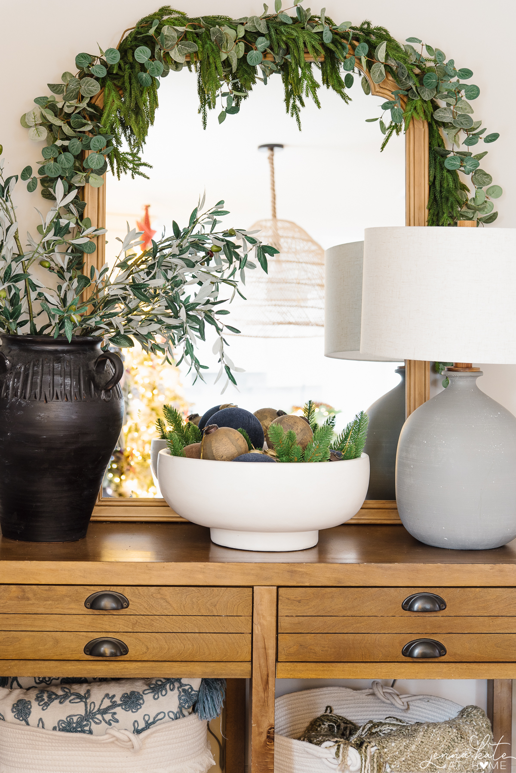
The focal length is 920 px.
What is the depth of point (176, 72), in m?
1.760
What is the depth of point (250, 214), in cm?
175.8
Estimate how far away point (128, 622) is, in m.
1.493
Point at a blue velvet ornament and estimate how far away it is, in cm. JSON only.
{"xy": [241, 423], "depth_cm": 160.8}
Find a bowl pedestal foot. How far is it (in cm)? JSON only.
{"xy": [265, 539], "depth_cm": 154.3}
